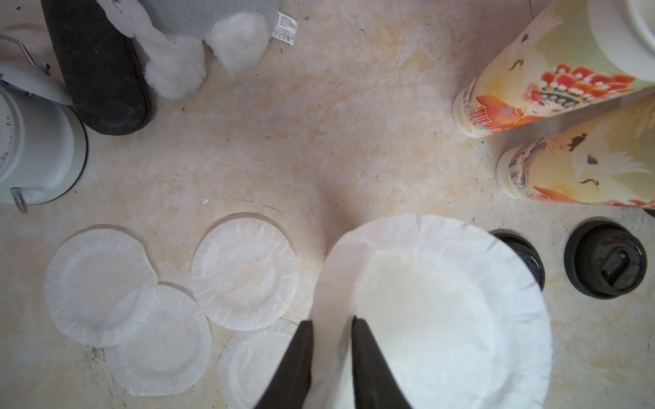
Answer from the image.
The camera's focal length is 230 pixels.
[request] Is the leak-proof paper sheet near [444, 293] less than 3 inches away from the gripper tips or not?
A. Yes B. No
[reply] A.
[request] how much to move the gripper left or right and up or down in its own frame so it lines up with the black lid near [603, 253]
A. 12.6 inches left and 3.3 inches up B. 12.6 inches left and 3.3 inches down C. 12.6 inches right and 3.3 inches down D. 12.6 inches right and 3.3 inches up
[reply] C.
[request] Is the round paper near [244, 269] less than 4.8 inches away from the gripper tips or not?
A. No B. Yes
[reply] A.
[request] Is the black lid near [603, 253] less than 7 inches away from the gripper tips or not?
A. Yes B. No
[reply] B.
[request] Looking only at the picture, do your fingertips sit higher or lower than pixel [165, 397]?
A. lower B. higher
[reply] B.
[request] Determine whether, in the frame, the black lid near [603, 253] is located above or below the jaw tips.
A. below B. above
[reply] B.
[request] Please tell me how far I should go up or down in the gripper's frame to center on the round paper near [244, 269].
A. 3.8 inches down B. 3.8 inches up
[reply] A.
